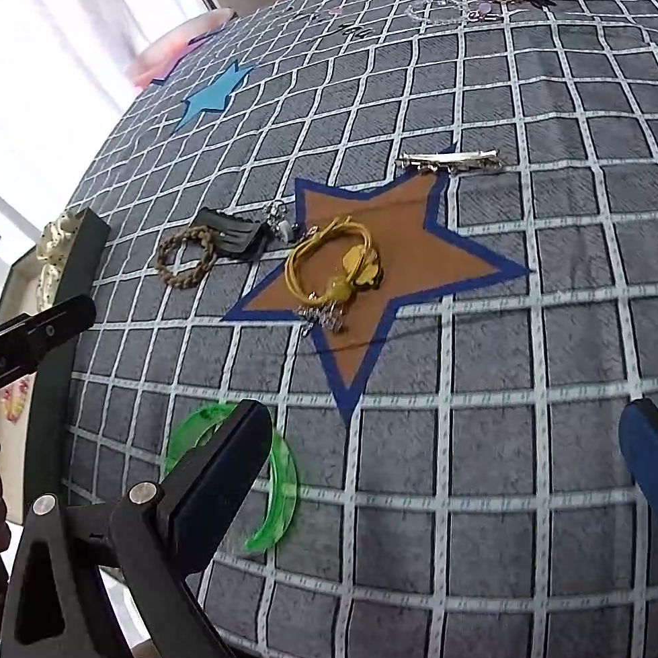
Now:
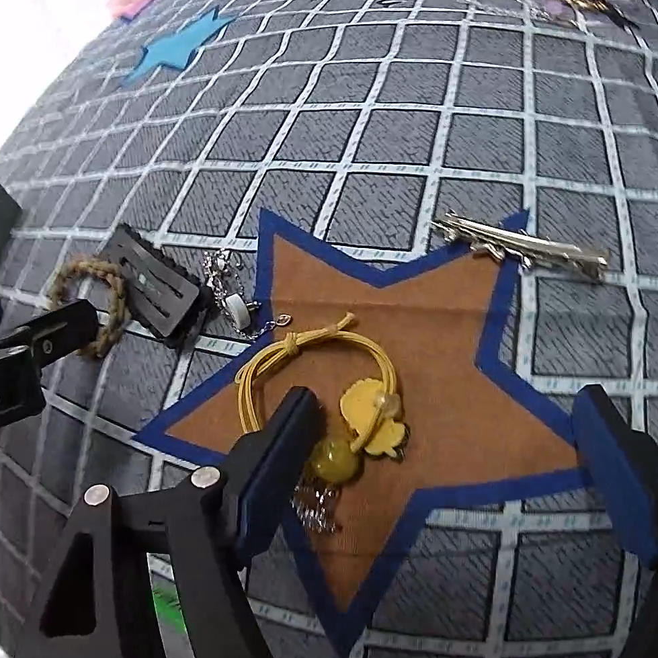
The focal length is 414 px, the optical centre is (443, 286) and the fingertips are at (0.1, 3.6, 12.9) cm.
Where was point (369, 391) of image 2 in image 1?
[357, 250]
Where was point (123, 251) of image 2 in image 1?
[207, 221]
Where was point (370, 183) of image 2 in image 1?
[359, 150]
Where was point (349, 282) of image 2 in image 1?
[349, 202]
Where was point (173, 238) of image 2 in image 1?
[240, 208]
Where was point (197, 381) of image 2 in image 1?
[263, 276]
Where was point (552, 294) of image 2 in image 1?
[468, 182]
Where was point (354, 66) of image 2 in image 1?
[343, 84]
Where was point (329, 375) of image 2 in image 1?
[338, 250]
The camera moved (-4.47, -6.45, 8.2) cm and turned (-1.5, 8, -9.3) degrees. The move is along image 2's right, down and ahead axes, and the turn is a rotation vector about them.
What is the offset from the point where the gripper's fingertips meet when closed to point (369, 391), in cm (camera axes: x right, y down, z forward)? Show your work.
Same point in image 1: (357, 250)
Lens distortion: small
With the camera's turn undone = (357, 250) rotated by (1.5, -8, 9.3) degrees = (303, 219)
Disparity in y = 219 - 391 = -172 px
Pixels from centre = 219 - 286 = -67 px
Depth = (focal length * move down - pixels from centre * move ahead) / disparity = (414 * (-6.45) - (-67) * 8.2) / (-172) = (-2670.3 - (-549.4)) / (-172) = -2120.9 / (-172) = 12.3 cm
Right of the camera = (x - centre x) * depth / focal length = (369 - 443) * 12.3 / 414 = -2.2 cm
Down from the camera = (y - centre y) * depth / focal length = (391 - 286) * 12.3 / 414 = 3.1 cm
From the fingertips = (right, down, depth) - fingertips = (-2.2, 3.1, 12.3) - (0.1, 3.6, 12.9) = (-2.3, -0.5, -0.6) cm
Between the fingers? maybe
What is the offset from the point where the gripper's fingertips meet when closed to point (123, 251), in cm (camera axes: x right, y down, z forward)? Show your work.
Same point in image 1: (207, 221)
Lens distortion: too large to triangulate
Depth by eye ~ 14.4 cm
Right of the camera ~ -14.4 cm
Down from the camera ~ -1.6 cm
From the fingertips = (right, down, depth) - fingertips = (-14.4, -1.6, 14.4) - (0.1, 3.6, 12.9) = (-14.5, -5.2, 1.5) cm
Between the fingers? no
